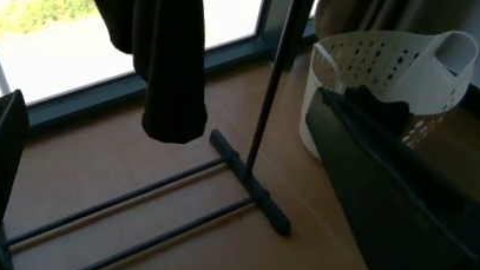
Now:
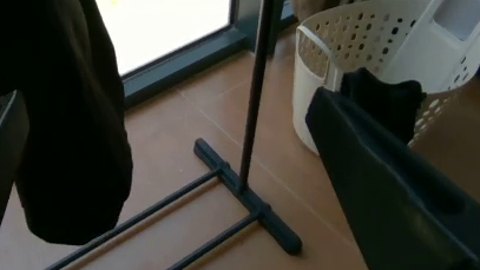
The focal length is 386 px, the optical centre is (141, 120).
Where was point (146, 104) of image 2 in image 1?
hidden
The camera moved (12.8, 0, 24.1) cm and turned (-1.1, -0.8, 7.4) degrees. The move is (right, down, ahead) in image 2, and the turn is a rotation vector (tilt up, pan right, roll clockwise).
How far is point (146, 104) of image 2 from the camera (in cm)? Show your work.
Same point in image 1: hidden, so can't triangulate
Depth by eye ≈ 132.9 cm
